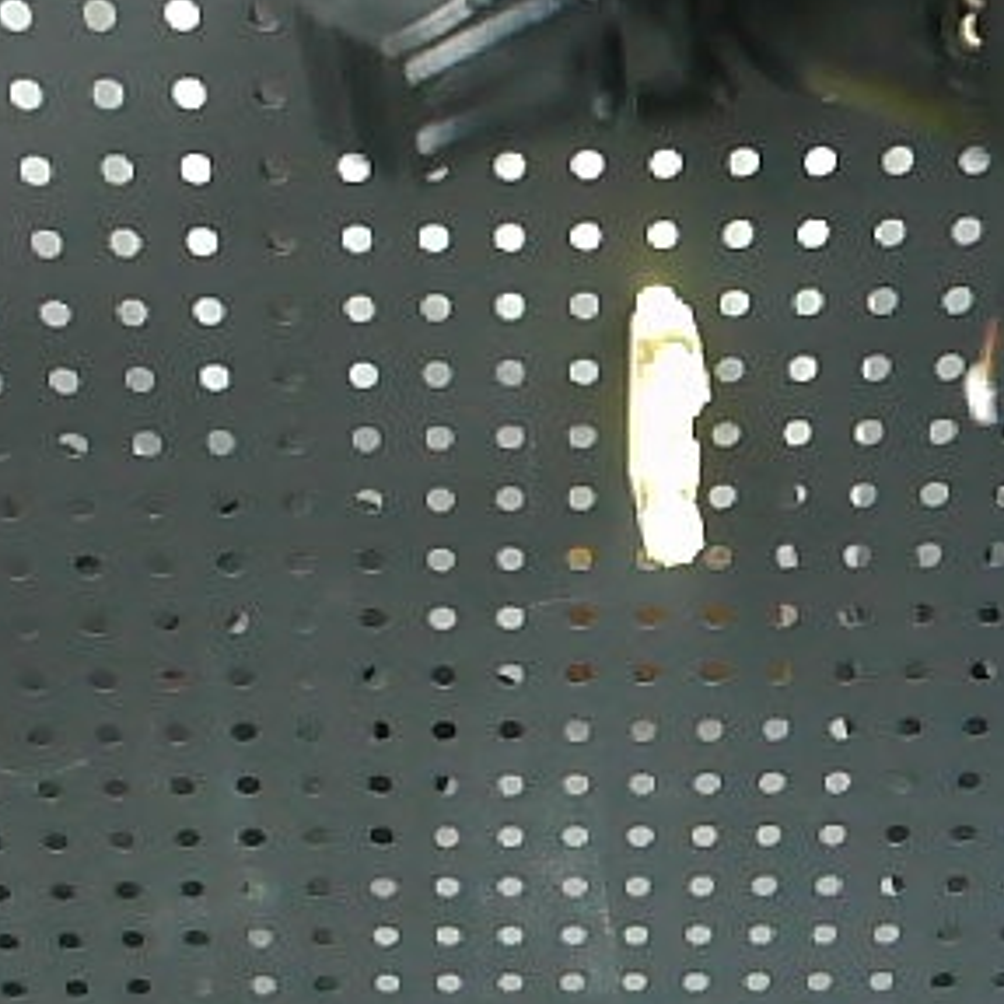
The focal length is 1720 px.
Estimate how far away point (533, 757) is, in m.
0.41
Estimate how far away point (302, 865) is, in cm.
42.7
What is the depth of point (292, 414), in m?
0.37
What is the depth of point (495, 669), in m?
0.40
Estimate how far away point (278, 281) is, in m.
0.36
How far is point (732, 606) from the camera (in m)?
0.40
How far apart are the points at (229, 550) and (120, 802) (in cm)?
7.7
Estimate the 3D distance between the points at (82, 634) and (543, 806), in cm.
11.8
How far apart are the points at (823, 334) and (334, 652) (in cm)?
13.5
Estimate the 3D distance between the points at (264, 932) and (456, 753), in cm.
7.4
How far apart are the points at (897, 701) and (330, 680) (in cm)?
13.4
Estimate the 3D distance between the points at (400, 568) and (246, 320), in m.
0.07
